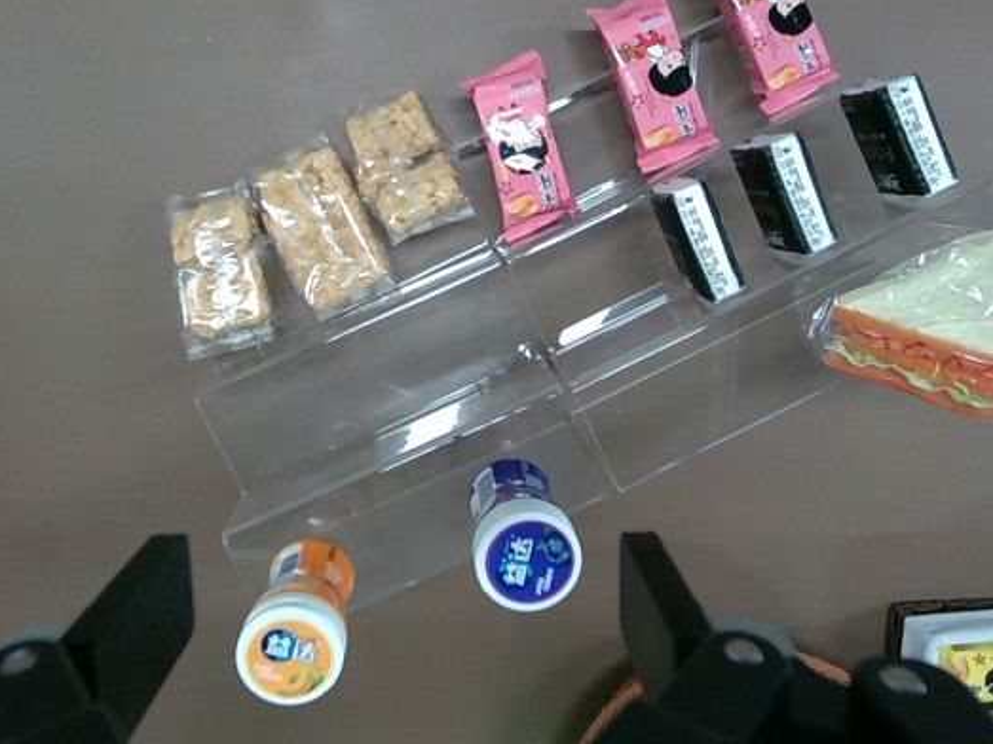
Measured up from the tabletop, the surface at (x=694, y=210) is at 145 mm.
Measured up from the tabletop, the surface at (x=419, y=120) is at 32 mm.
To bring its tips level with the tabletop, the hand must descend 430 mm.
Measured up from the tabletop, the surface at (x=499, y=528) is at 230 mm.
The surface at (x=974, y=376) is 233 mm above the tabletop.
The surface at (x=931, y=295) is 198 mm above the tabletop.
